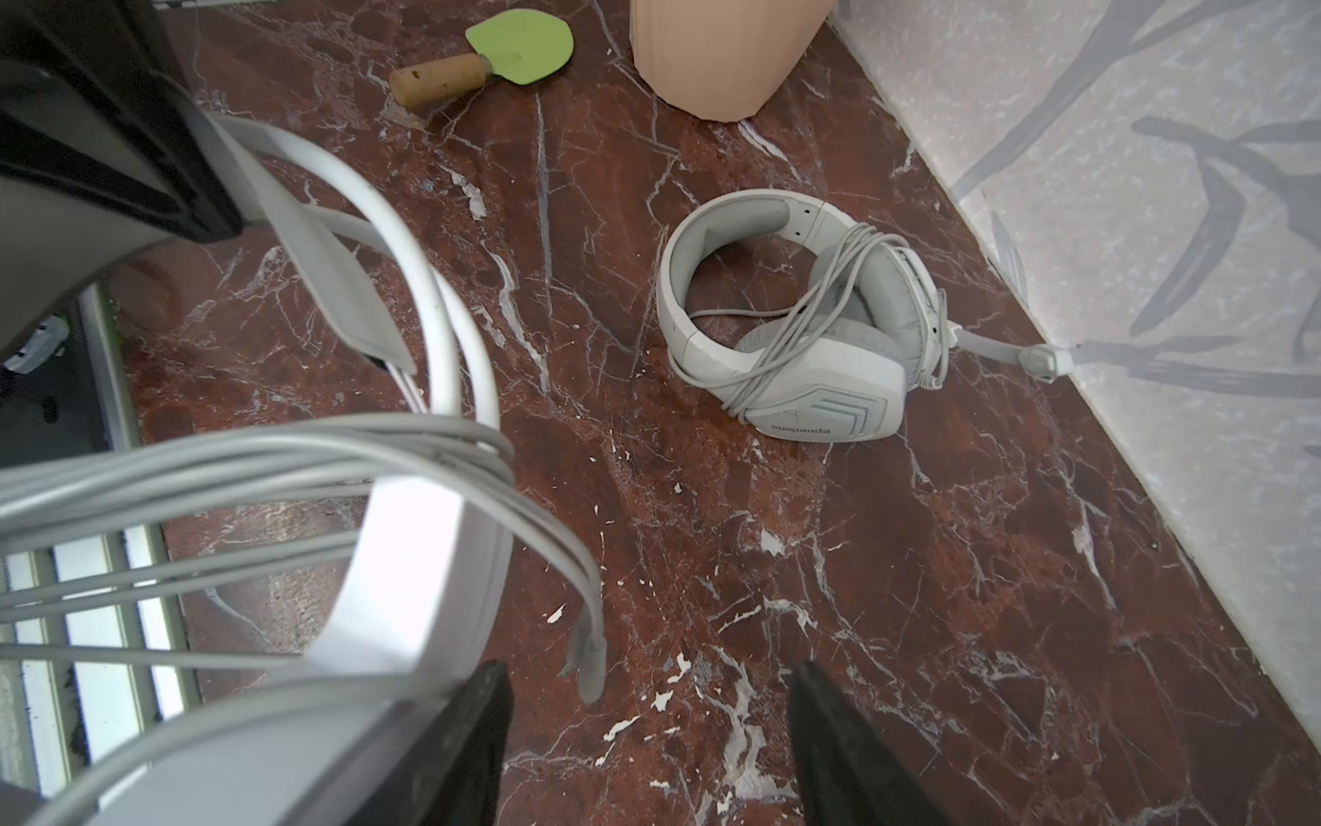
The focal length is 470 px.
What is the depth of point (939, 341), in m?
0.309
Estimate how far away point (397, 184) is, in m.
0.360
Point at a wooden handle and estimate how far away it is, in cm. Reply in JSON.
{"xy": [433, 81], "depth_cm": 36.1}
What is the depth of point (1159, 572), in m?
0.410
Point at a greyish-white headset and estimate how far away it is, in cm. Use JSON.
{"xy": [819, 376], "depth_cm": 28.1}
